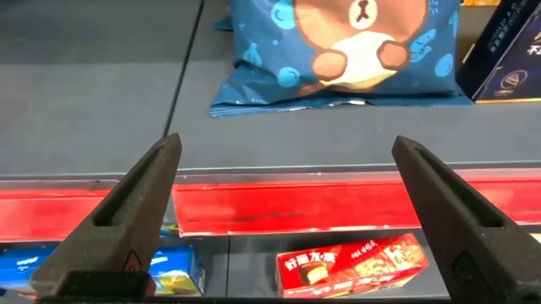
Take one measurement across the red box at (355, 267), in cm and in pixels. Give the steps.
Real size: about 24.9 cm
Endpoints: (277, 280), (426, 256)
Size in pixels = sqrt((426 - 277)^2 + (280 - 256)^2) = 151 px
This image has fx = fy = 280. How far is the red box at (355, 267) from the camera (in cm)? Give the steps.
Depth = focal length * real size / size in pixels = 280 * 24.9 / 151 = 46.2 cm
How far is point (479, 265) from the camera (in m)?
0.07
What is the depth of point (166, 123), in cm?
21.6
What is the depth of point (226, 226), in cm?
19.5
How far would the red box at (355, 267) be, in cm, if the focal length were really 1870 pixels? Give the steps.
Depth = focal length * real size / size in pixels = 1870 * 24.9 / 151 = 308.4 cm
